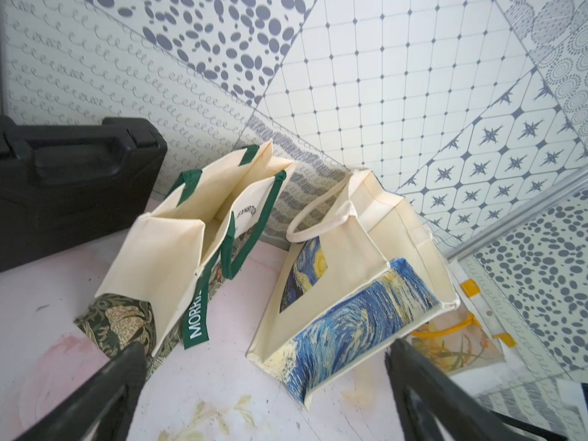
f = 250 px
The camera sees the spot at [463, 401] at a depth of 7.2 centimeters.
The spot at [472, 310] sits 72.2 centimeters from the camera.
The spot at [549, 232] is at a depth of 74.7 centimeters.
In the real scene, the spot at [472, 310] and the spot at [463, 401] are separated by 79.7 centimeters, point to point.
By my estimate, the spot at [165, 126] is 45.1 centimeters from the camera.
The real-world distance between the spot at [153, 419] and the spot at [165, 126] is approximately 44.1 centimeters.
